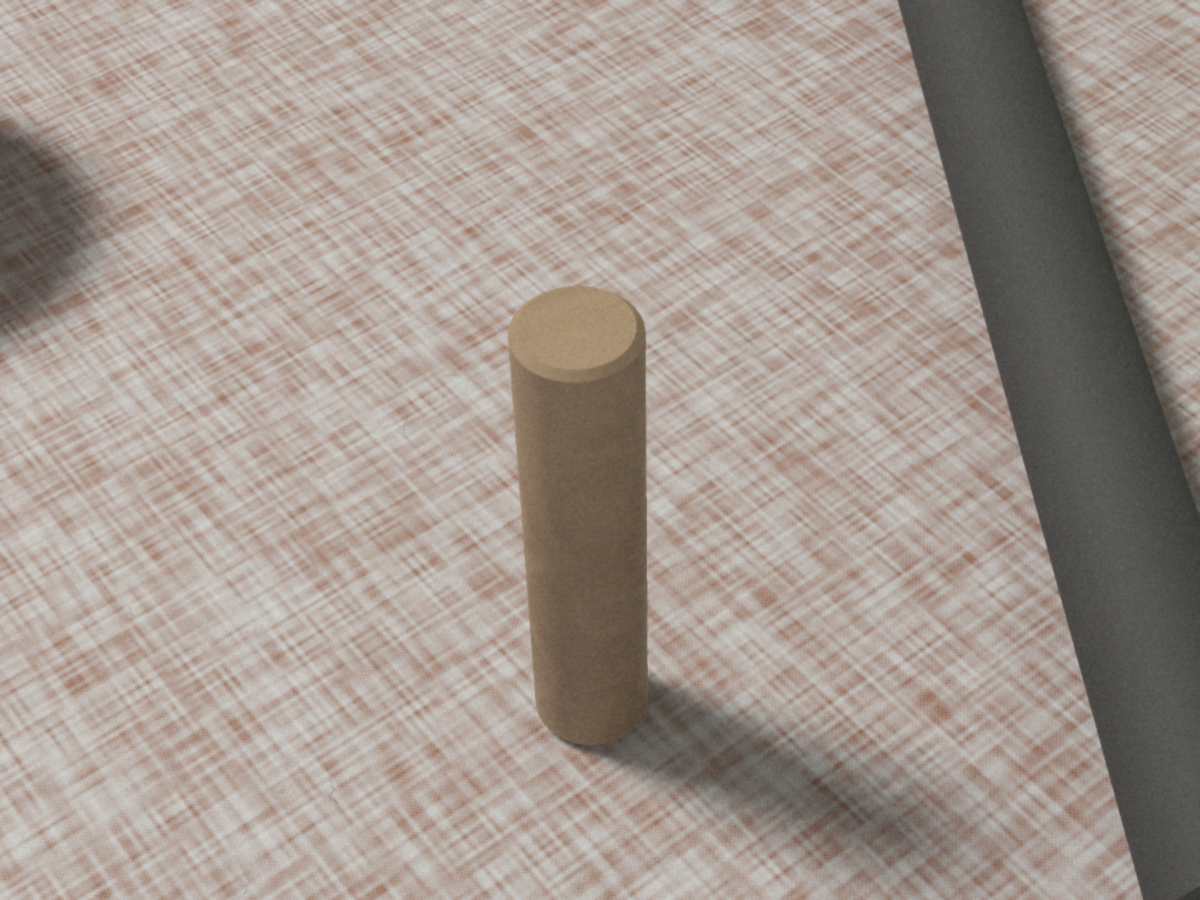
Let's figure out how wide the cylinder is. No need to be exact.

Best guess: 2 centimetres.

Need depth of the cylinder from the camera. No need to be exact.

Somewhere near 28 centimetres.

